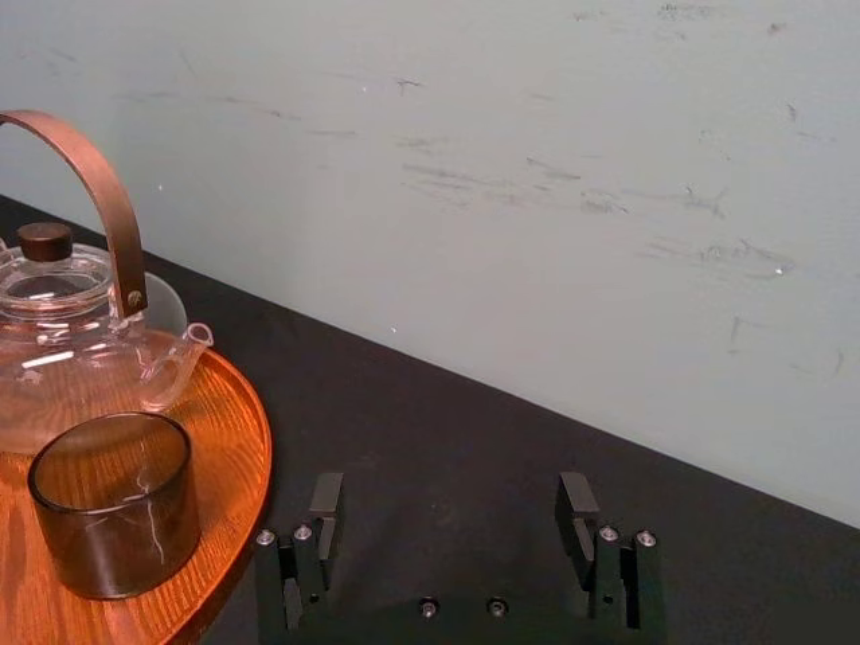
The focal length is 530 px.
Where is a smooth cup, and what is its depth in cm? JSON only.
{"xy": [112, 483], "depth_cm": 28.2}
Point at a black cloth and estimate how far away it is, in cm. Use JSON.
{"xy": [452, 462], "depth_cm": 35.9}
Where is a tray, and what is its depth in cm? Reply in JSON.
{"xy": [219, 410], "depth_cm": 36.5}
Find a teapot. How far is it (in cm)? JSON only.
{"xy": [82, 356], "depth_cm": 29.4}
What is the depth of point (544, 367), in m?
0.427
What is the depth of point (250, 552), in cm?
27.2
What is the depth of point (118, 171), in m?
0.568
